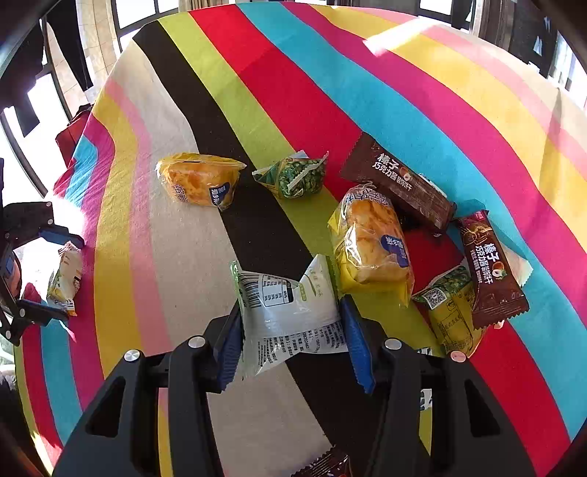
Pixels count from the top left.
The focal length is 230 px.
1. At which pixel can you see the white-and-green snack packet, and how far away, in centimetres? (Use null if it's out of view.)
(290,312), 10.3 cm
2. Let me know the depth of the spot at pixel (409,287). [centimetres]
10.9
